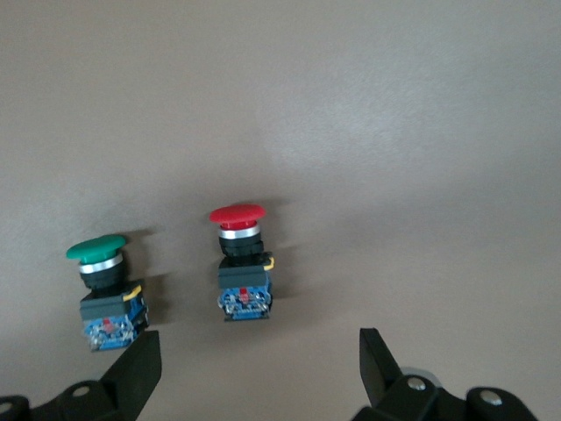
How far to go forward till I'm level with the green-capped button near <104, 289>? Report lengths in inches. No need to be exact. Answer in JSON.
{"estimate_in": 3}
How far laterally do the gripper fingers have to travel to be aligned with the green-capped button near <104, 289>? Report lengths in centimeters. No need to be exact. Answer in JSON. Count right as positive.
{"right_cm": -12}
